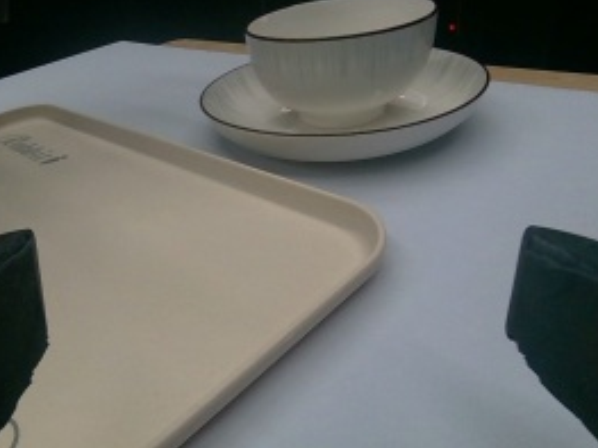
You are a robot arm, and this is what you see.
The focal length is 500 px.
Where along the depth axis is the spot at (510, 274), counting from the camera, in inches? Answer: roughly 8.1 in
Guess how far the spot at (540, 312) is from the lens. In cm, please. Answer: roughly 8.5 cm
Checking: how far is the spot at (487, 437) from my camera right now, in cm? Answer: roughly 14.8 cm
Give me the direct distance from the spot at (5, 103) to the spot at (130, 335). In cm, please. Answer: roughly 39.0 cm
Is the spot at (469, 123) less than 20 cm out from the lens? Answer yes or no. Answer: no
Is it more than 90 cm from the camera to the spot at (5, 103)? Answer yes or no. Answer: no
